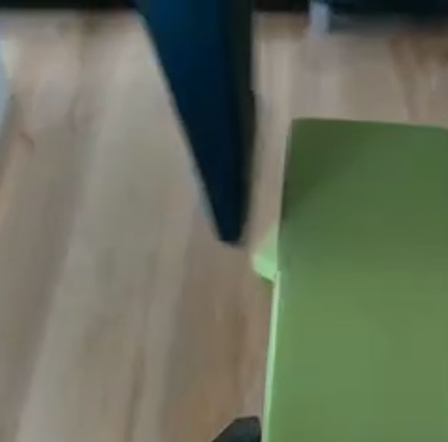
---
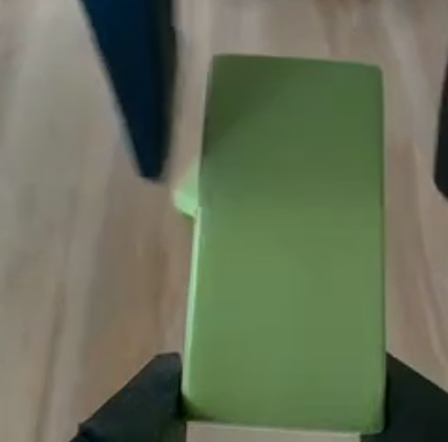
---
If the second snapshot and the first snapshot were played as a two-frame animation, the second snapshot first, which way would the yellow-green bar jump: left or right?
right
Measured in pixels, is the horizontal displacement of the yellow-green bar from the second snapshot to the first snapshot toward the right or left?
right
